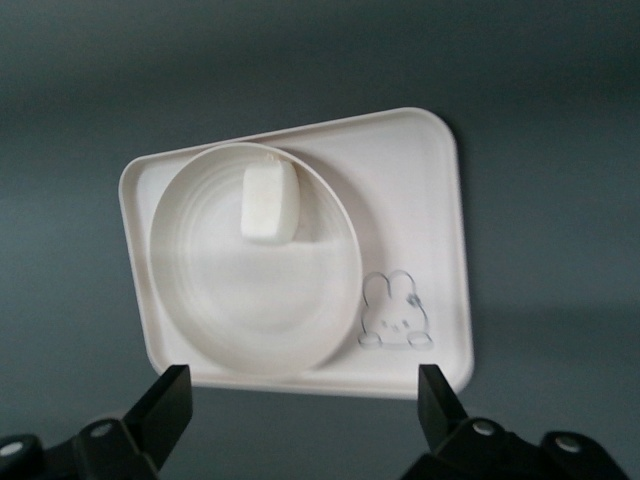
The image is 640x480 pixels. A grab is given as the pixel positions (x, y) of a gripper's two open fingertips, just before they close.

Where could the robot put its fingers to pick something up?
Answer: [[234, 204], [314, 203]]

